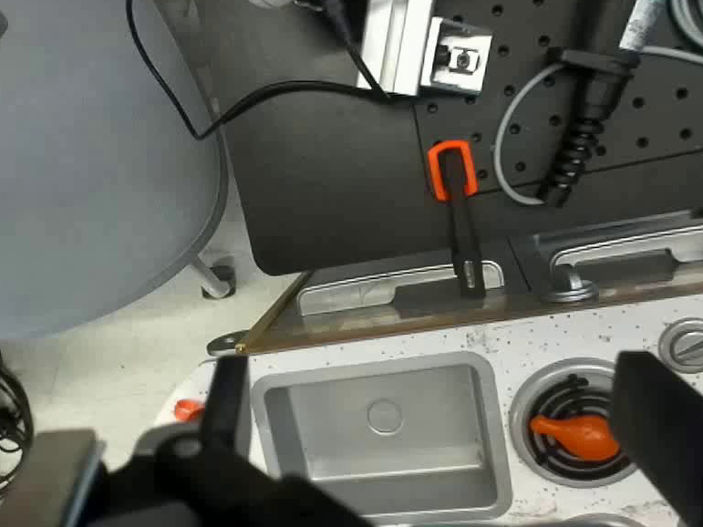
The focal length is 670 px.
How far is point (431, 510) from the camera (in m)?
0.71
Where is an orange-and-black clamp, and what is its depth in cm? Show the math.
Pixel: (449, 157)
Edges: (445, 141), (481, 297)
Apparent span = sqrt((481 - 445)**2 + (297 - 141)**2) = 160 px
Physical span ~ 10.7 cm
Depth = focal length * physical span / apparent span = 670 * 10.7 / 160 = 44.8 cm
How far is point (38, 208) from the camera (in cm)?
81.1
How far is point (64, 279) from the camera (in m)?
0.83
